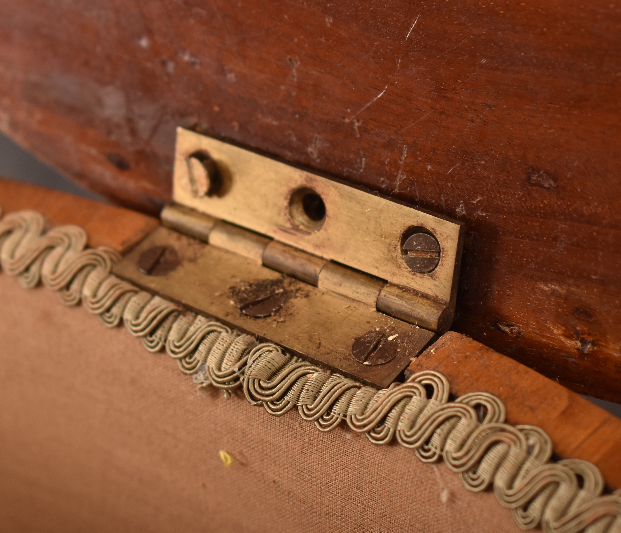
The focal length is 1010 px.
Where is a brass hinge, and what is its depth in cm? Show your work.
Position in the image: (318, 252)
Edges: (162, 212), (453, 312)
Size in pixels = √((453 − 162)² + (312 − 212)²) = 308 px
Actual size ≈ 5.0 cm
Distance from the camera = focal length × actual size / size in pixels = 1010 × 5.0 / 308 = 16.4 cm
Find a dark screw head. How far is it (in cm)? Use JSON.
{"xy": [261, 298], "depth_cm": 16.7}
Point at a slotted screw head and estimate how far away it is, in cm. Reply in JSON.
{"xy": [375, 347], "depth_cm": 15.6}
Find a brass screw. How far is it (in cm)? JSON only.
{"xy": [203, 175], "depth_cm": 17.2}
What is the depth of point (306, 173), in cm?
16.4
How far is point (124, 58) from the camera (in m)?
0.18
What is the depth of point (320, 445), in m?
0.16
